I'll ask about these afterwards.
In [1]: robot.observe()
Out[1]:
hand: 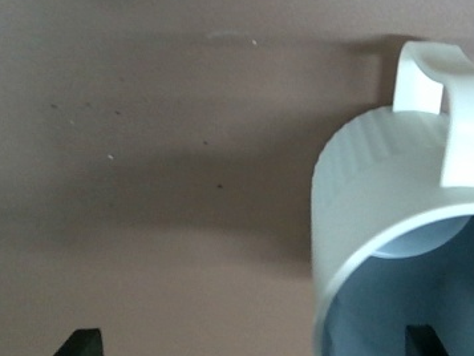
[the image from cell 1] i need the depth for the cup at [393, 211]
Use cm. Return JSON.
{"estimate_cm": 13.2}
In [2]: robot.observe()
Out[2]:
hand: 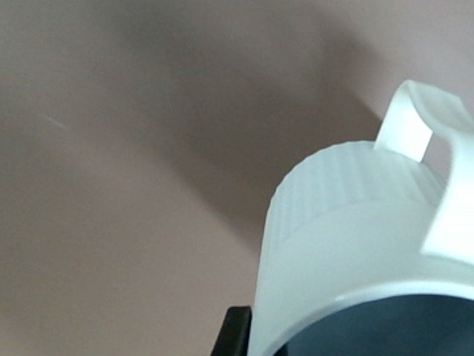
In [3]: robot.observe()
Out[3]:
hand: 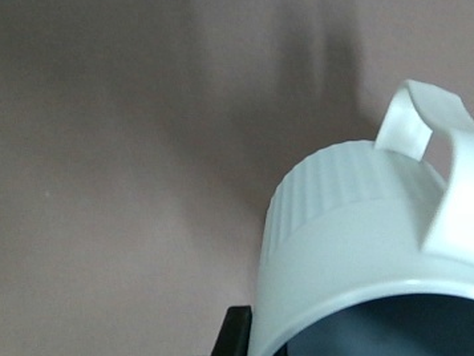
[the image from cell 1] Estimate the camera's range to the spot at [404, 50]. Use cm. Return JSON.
{"estimate_cm": 19.3}
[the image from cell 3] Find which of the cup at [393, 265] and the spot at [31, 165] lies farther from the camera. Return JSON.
{"estimate": "spot at [31, 165]"}
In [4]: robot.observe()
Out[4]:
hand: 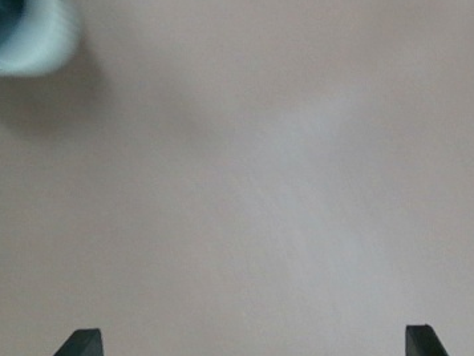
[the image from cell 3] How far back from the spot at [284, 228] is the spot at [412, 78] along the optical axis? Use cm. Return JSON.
{"estimate_cm": 8.1}
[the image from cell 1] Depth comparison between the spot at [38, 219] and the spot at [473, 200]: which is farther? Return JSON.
{"estimate": "spot at [38, 219]"}
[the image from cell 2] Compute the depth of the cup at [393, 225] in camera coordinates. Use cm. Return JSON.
{"estimate_cm": 14.1}
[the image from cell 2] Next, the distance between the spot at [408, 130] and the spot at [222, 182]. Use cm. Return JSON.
{"estimate_cm": 11.4}
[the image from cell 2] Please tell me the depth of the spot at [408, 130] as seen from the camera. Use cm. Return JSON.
{"estimate_cm": 17.5}
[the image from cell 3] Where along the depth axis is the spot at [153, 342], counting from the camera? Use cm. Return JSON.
{"estimate_cm": 25.6}
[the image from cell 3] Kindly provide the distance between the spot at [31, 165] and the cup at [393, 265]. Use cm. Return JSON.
{"estimate_cm": 18.3}
